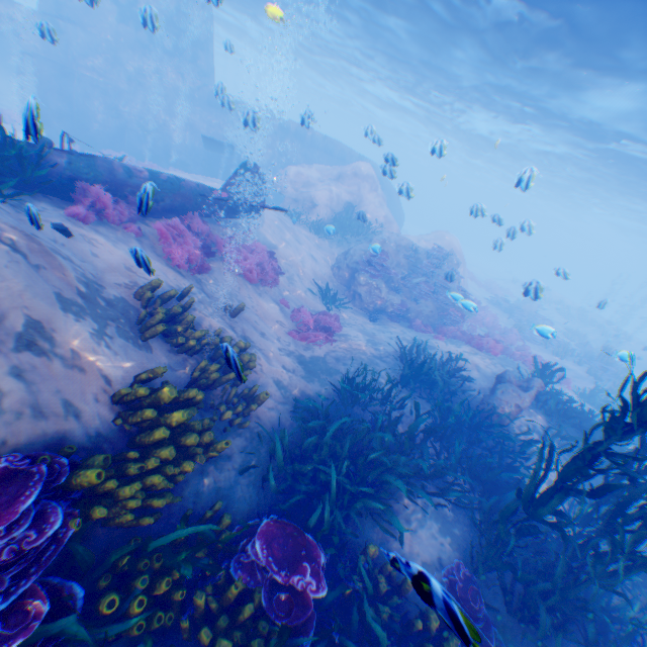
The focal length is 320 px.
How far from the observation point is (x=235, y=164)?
24047 millimetres

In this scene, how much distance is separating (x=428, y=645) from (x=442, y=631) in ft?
2.27

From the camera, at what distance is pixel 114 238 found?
279 inches

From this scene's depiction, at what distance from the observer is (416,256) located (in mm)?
18703

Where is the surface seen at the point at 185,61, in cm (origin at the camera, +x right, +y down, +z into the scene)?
(-962, -1828, 2255)

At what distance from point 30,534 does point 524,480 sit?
381 inches

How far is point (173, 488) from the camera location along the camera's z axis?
4.79 m

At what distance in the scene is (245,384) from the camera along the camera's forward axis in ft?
23.7

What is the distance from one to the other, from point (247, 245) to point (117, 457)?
9080mm

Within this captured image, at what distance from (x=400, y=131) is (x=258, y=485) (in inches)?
2250

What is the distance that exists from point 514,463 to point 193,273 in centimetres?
982

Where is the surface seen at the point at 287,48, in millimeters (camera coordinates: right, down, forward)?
(-3553, -27277, 32031)

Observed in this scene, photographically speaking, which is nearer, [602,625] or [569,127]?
[602,625]

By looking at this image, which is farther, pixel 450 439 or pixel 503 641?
pixel 450 439

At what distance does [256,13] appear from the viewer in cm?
2611

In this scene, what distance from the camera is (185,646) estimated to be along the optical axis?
3812 millimetres

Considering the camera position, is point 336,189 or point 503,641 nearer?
point 503,641

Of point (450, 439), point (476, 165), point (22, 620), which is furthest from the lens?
point (476, 165)

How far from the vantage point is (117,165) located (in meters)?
7.85

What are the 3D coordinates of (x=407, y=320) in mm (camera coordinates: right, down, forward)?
(4220, -126, 16172)

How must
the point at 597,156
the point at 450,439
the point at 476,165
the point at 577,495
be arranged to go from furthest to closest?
the point at 476,165
the point at 597,156
the point at 450,439
the point at 577,495

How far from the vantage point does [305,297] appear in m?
13.8

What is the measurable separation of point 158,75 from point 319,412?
25.2m
